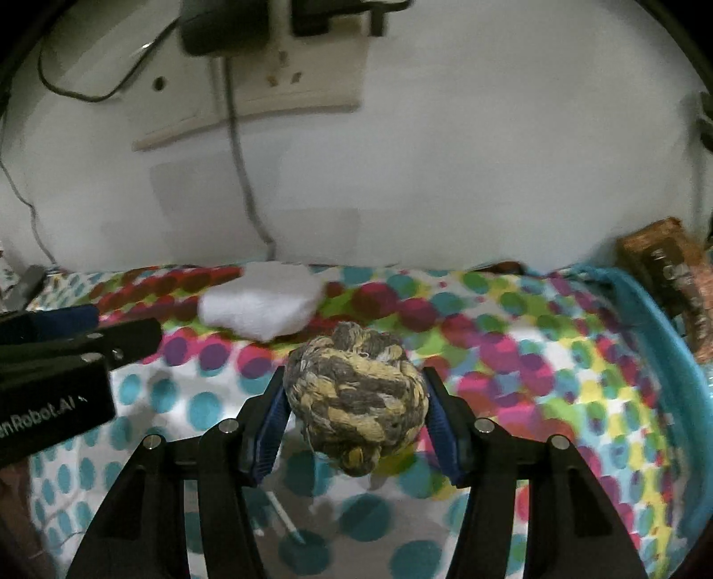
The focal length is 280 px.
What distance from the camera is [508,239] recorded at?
0.182 metres

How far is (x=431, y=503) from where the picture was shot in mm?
96

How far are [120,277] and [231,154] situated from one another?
0.630ft

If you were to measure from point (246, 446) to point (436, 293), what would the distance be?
15.2 centimetres

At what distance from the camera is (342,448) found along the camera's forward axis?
0.251 feet

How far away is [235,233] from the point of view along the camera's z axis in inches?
7.55

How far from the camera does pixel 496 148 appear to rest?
0.134 metres

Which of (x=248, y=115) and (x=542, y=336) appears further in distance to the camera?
(x=542, y=336)

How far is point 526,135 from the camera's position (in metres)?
0.123

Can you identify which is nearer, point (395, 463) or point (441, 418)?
point (441, 418)

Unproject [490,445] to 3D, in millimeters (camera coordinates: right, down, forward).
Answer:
(38, 41, 64)

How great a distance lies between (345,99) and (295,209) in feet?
0.270

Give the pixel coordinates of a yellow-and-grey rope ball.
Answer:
(357, 396)

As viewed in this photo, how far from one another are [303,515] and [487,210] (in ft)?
0.687

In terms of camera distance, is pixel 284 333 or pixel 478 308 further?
pixel 478 308

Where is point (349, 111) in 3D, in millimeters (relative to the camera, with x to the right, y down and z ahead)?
(-3, -107, 126)

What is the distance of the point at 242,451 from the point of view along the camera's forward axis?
6.5cm

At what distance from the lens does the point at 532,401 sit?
0.410ft
